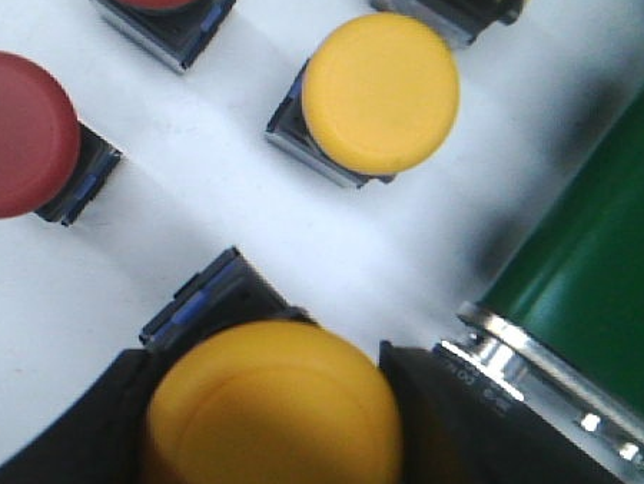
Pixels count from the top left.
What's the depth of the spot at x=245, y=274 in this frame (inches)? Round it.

I'd say 6 inches.

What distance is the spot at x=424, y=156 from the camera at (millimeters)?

Close to 174 millimeters.

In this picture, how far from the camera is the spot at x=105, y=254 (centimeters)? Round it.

Around 23 centimeters.

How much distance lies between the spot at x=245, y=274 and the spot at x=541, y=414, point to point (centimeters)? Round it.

Around 10 centimeters, point to point.

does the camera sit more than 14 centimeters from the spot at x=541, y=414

yep

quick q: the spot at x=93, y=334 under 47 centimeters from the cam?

yep

